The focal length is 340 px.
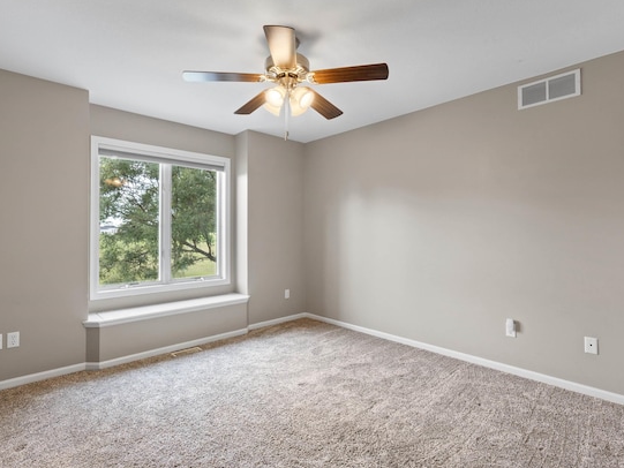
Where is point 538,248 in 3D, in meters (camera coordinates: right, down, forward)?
(1.86, 0.12, 2.82)

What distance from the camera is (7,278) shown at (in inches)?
105

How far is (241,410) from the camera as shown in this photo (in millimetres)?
2355

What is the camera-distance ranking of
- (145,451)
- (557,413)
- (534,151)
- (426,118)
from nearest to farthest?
(145,451), (557,413), (534,151), (426,118)

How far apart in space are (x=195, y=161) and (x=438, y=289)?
315cm

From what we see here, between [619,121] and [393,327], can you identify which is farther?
[393,327]

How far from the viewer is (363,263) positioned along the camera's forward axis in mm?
4148

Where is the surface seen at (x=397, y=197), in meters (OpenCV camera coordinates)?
(0.96, -0.41, 3.81)

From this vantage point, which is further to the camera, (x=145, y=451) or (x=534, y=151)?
(x=534, y=151)

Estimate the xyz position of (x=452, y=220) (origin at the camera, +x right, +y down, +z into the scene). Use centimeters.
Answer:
(138, -13, 335)

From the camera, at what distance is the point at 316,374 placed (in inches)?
117

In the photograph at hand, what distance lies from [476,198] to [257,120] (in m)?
2.49

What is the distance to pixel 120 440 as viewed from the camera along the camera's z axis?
2017mm

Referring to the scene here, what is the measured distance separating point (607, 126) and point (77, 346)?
183 inches

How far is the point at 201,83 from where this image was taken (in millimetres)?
2930

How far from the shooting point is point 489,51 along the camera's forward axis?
2440mm

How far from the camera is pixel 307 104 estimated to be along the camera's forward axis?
2399 millimetres

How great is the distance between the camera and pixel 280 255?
15.2ft

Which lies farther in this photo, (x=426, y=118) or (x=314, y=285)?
(x=314, y=285)

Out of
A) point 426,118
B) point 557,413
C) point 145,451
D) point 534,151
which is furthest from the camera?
point 426,118

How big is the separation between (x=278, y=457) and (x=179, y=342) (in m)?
2.07

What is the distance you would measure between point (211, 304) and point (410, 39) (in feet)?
10.4

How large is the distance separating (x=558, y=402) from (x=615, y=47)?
2545 millimetres
